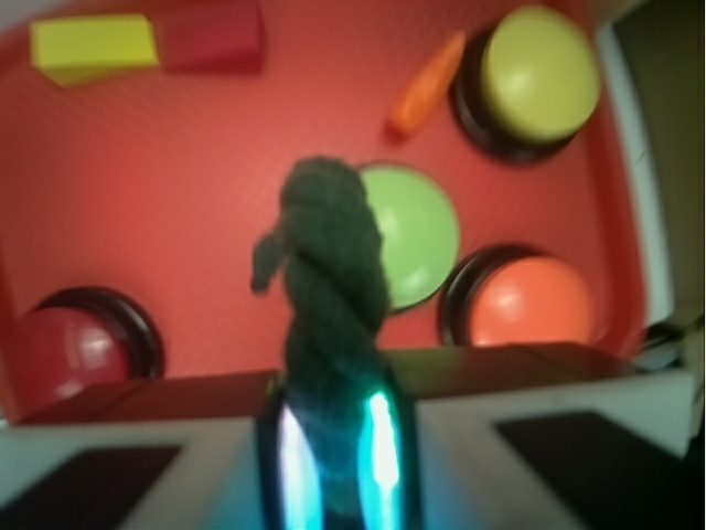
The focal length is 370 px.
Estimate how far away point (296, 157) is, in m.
0.213
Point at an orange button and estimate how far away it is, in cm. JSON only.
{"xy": [533, 300], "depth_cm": 19.1}
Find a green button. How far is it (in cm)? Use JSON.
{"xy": [416, 233], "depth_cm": 18.2}
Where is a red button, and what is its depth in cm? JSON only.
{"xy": [67, 351], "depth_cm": 17.9}
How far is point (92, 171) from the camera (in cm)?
20.6
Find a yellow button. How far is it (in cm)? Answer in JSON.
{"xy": [539, 72], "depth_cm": 18.8}
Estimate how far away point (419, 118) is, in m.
0.201
